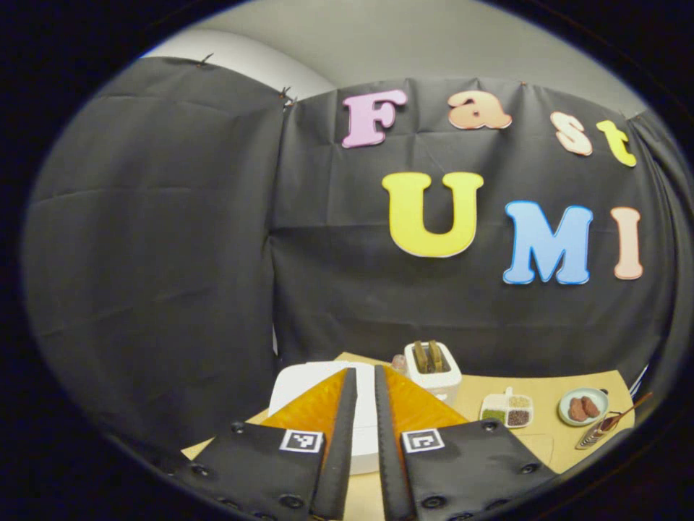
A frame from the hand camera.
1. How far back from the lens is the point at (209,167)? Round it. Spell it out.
seventy-three centimetres
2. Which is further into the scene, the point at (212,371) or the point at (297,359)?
the point at (297,359)
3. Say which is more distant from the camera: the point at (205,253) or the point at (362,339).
the point at (362,339)
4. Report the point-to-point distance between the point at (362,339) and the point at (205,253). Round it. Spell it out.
seventy-two centimetres
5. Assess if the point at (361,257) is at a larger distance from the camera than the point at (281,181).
no
